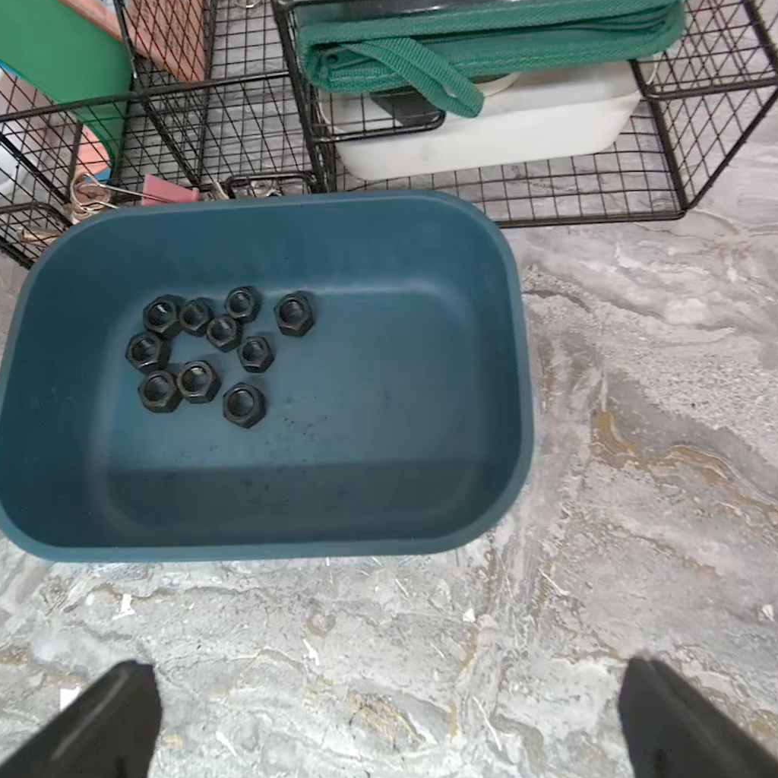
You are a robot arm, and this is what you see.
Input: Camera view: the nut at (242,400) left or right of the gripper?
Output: left
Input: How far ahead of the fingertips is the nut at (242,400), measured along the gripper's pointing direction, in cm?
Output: 20.0
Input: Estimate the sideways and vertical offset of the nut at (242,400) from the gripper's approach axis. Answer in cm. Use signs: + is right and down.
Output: -9.0, 4.6
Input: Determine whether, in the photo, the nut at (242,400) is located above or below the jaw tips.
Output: above
